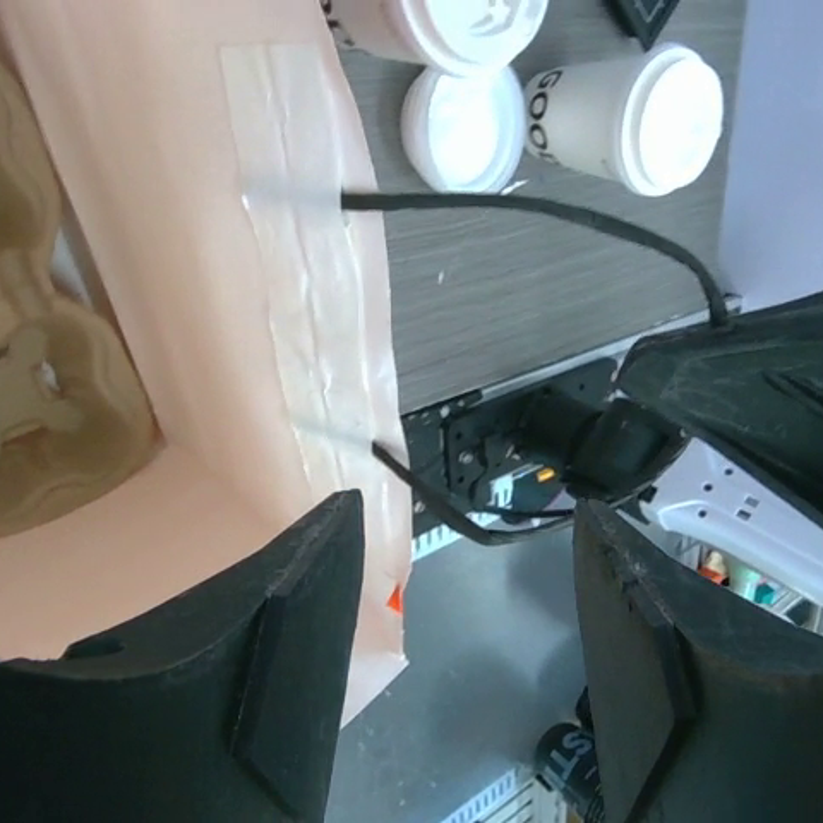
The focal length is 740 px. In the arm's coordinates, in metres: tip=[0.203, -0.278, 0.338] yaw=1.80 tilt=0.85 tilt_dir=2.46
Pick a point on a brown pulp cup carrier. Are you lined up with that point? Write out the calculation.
Brown pulp cup carrier: pixel (0, 398)
Spot straight below the gripper: (69, 281)
Error right in the picture ~ -0.040 m
Error up in the picture ~ -0.047 m
Picture right, in the arm's axes = (cos(yaw), sin(yaw)) = (cos(1.80), sin(1.80)) = (-0.227, 0.974)
Picture up, in the arm's axes = (-sin(yaw), cos(yaw)) = (-0.974, -0.227)
Move = error right * picture right + error up * picture up = -0.040 * (-0.227, 0.974) + (-0.047) * (-0.974, -0.227) = (0.055, -0.028) m
Target = tip + move = (0.203, -0.278) + (0.055, -0.028) = (0.258, -0.306) m
Distance to move = sqrt(0.055**2 + (-0.028)**2) = 0.062 m
Lined up (within 0.02 m)? 0.062 >= 0.02, so no
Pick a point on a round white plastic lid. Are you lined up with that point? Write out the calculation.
Round white plastic lid: pixel (678, 98)
Spot straight below the gripper: (69, 281)
Error right in the picture ~ 0.338 m
Error up in the picture ~ 0.079 m
Picture right, in the arm's axes = (cos(yaw), sin(yaw)) = (cos(1.80), sin(1.80)) = (-0.227, 0.974)
Picture up, in the arm's axes = (-sin(yaw), cos(yaw)) = (-0.974, -0.227)
Move = error right * picture right + error up * picture up = 0.338 * (-0.227, 0.974) + 0.079 * (-0.974, -0.227) = (-0.154, 0.311) m
Target = tip + move = (0.203, -0.278) + (-0.154, 0.311) = (0.049, 0.033) m
Distance to move = sqrt((-0.154)**2 + 0.311**2) = 0.347 m
Lined up (within 0.02 m)? 0.347 >= 0.02, so no
